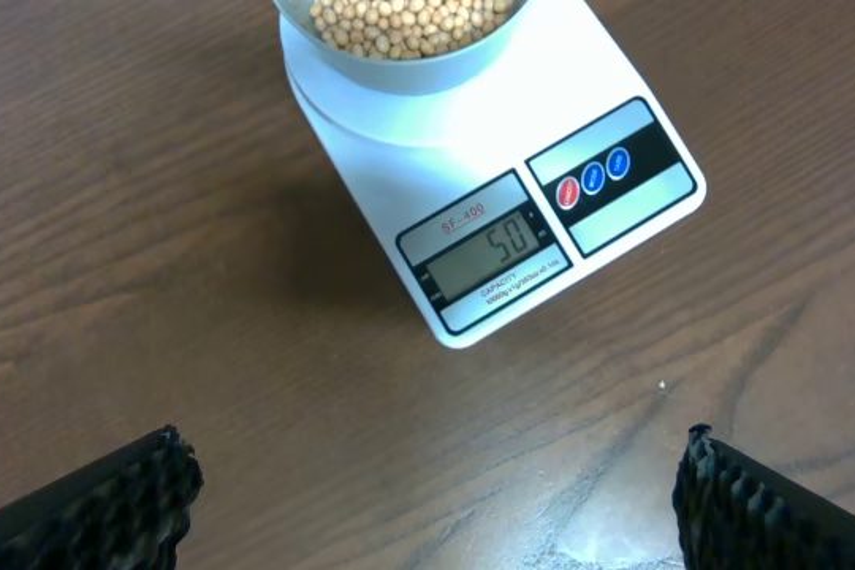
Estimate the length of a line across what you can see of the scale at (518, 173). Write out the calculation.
Actual span ≈ 15.0 cm
Edge pixels: (353, 196), (612, 40)
Span in pixels = √((612 − 353)² + (196 − 40)²) = 302 px
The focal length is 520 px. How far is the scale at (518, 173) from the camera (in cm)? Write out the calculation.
Distance from the camera = focal length × actual span / span in pixels = 520 × 15.0 / 302 = 25.8 cm
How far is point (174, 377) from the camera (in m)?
0.259
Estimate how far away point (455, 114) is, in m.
0.238
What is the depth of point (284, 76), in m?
0.285
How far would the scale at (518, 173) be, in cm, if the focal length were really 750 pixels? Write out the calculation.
Distance from the camera = focal length × actual span / span in pixels = 750 × 15.0 / 302 = 37.3 cm
